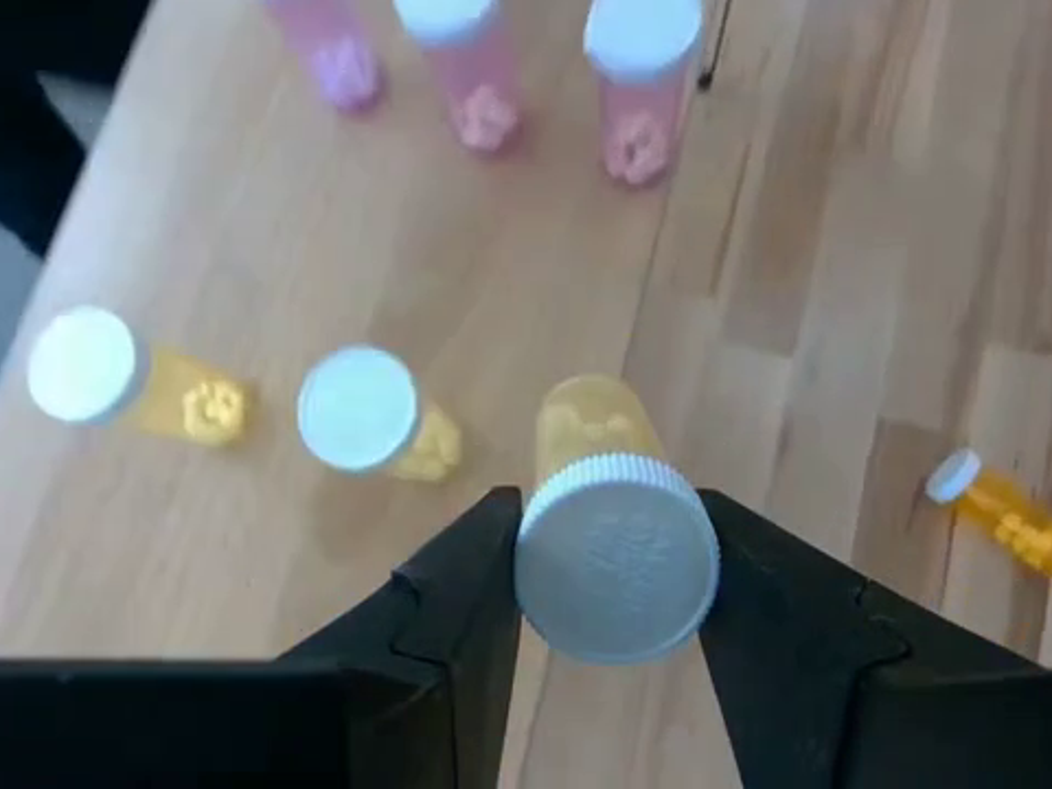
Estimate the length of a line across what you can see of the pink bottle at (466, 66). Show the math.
True size ≈ 2.1 cm
Endpoints: (439, 79), (508, 46)
Size in pixels = √((508 - 439)² + (79 - 46)²) = 76 px
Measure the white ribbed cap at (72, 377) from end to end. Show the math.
True size ≈ 2.6 cm
Endpoints: (41, 409), (126, 324)
Size in pixels = √((126 - 41)² + (409 - 324)²) = 120 px
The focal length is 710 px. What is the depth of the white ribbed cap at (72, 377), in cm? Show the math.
Distance = focal length × true size / size in pixels = 710 × 2.6 / 120 = 15.4 cm
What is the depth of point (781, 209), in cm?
36.9
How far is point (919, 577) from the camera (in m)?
0.328
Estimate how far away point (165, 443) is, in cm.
21.7
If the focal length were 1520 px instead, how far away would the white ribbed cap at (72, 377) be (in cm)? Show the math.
Distance = focal length × true size / size in pixels = 1520 × 2.6 / 120 = 32.9 cm
